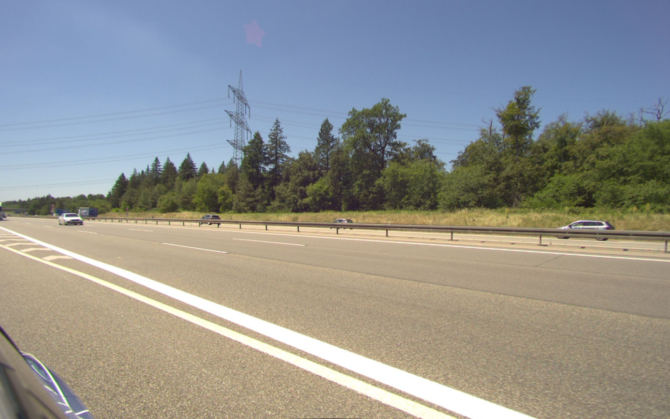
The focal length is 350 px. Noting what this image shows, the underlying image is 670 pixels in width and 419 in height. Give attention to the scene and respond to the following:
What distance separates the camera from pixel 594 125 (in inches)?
2526

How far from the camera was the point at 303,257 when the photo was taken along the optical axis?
439 inches

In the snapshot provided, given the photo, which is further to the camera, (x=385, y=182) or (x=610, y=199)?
(x=385, y=182)

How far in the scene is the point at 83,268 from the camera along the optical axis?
9.24 meters

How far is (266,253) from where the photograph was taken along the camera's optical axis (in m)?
12.4

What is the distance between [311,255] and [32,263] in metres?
8.35

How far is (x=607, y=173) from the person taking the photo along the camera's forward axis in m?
49.9

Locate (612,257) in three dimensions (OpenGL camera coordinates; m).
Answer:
(8.59, -1.45, -10.57)

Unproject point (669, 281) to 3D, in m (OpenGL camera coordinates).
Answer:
(6.76, -1.41, -6.92)

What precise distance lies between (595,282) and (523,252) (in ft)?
16.6

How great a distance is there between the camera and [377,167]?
3050 inches

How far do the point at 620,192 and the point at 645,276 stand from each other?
50.3 meters

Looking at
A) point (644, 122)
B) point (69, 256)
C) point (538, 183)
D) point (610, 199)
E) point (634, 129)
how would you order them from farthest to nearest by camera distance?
point (538, 183), point (644, 122), point (634, 129), point (610, 199), point (69, 256)

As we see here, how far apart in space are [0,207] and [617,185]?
11693 cm

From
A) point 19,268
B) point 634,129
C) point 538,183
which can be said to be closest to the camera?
point 19,268

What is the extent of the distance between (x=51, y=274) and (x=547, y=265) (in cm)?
1233

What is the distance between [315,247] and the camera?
14349mm

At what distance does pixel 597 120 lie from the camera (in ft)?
206

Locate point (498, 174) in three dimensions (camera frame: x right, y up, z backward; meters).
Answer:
(28.72, 5.59, -59.14)

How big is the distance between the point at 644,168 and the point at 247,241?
54.7 metres

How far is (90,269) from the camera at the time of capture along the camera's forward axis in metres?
9.48

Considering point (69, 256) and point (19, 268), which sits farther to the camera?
point (69, 256)

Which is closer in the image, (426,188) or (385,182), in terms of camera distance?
(426,188)
